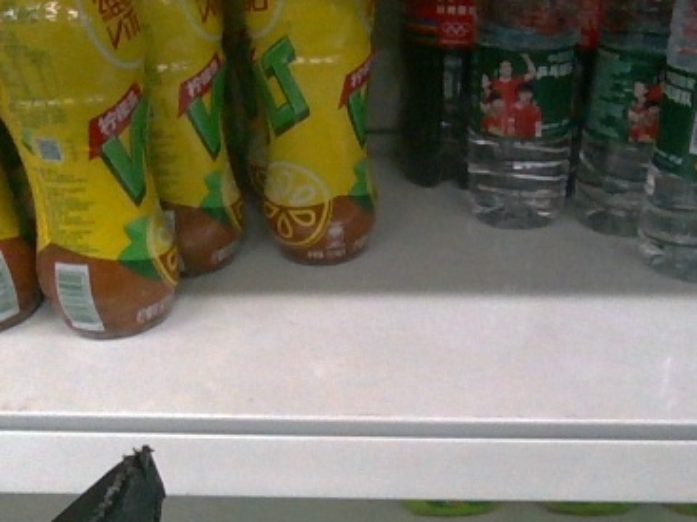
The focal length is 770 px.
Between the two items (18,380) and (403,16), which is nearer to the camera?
(18,380)

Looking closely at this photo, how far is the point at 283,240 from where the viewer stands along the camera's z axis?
456 mm

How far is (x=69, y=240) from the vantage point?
36.5 centimetres

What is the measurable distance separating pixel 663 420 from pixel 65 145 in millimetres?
287

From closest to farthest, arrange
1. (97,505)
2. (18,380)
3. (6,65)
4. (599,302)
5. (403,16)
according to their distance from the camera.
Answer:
(97,505) < (6,65) < (18,380) < (599,302) < (403,16)

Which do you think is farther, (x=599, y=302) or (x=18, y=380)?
(x=599, y=302)

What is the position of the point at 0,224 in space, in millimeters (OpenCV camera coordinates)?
(-169, -17, 385)

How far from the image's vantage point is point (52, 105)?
334mm

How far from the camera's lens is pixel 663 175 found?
41.7cm

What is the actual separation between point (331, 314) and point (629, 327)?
0.518 feet

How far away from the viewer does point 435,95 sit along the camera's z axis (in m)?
0.527

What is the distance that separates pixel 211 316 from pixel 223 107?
0.119 meters

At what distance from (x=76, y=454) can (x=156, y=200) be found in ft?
0.419

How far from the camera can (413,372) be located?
36.2 centimetres

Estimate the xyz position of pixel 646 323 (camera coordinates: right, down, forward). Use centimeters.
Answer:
(15.7, 3.3, 39.3)

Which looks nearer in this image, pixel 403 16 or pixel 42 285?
pixel 42 285

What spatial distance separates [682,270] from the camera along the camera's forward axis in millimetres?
429

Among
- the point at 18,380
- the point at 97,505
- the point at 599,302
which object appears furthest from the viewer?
the point at 599,302

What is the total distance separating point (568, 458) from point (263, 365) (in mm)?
149

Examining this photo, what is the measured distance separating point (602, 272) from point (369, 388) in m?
0.176

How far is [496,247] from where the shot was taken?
0.477 metres

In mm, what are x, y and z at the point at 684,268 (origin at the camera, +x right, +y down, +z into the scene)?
(192, 4, 427)

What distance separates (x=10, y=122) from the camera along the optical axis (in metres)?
0.347
